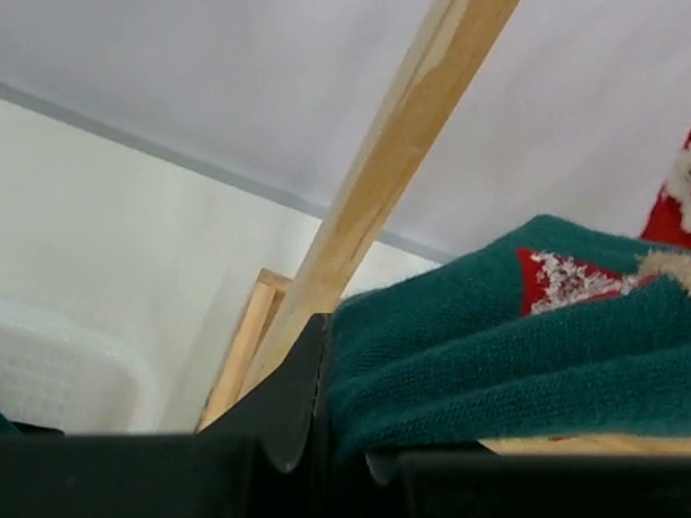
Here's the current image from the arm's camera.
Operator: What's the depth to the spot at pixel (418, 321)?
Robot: 0.104 m
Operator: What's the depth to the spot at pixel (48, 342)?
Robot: 0.332 m
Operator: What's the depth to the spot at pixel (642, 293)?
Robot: 0.093 m
